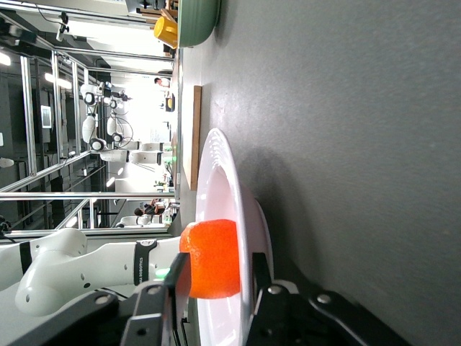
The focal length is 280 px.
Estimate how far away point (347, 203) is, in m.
0.114
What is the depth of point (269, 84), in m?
0.202
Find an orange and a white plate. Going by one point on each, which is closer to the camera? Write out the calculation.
Orange: pixel (210, 241), depth ≈ 19.3 cm
White plate: pixel (223, 198), depth ≈ 27.4 cm
Comparison: 19.3 < 27.4
Answer: orange
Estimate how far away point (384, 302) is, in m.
0.095
